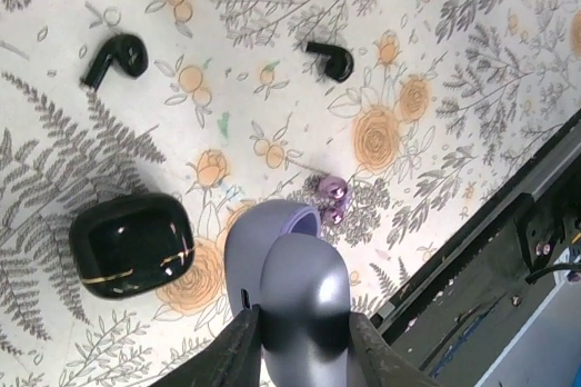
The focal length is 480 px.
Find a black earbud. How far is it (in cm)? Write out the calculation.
Pixel: (124, 49)
Opposite edges: (91, 67), (146, 50)
Size in the image = sqrt((146 - 91)^2 + (67 - 50)^2) = 58 px
Actual size ≈ 2.4 cm
Depth = focal length * actual size / size in the image = 480 * 2.4 / 58 = 19.9 cm
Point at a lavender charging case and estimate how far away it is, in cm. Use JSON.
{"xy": [284, 267], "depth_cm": 13.6}
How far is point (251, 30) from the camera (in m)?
0.242
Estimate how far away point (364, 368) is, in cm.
9.7
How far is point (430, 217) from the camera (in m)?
0.358
